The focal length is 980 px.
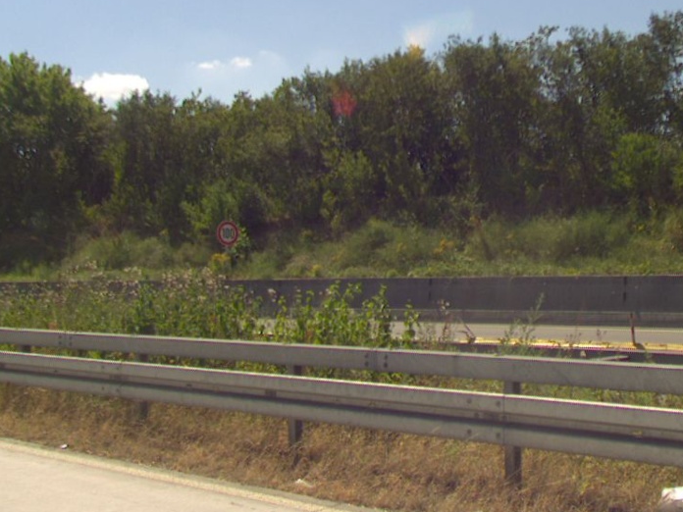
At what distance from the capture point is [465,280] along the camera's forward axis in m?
24.0

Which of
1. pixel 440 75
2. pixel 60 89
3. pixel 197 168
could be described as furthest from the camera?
pixel 60 89

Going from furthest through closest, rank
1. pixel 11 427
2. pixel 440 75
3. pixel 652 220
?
pixel 440 75, pixel 652 220, pixel 11 427

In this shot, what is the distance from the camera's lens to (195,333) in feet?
31.5

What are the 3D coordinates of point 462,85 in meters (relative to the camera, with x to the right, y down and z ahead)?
(3.49, -4.73, 27.97)

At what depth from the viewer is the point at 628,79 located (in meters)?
27.1

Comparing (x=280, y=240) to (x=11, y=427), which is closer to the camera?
(x=11, y=427)

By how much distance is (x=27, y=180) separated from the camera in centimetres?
4073

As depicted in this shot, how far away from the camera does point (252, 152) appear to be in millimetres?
34376

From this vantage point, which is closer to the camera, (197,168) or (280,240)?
(280,240)

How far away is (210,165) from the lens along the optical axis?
1410 inches

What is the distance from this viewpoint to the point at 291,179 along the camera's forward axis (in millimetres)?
31723

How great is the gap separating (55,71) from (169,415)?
37940mm

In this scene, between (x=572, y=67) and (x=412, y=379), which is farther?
(x=572, y=67)

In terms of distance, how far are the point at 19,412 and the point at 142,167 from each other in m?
28.6

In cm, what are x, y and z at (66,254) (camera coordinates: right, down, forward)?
(-1043, -5, 3766)

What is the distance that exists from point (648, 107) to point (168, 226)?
1714cm

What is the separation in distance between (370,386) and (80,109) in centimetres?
3806

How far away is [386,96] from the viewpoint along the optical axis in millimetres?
29572

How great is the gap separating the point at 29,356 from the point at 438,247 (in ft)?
54.7

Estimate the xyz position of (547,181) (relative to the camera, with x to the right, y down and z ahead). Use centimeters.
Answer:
(553, -193, 2611)

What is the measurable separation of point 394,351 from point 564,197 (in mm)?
18230

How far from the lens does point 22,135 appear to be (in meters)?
39.4
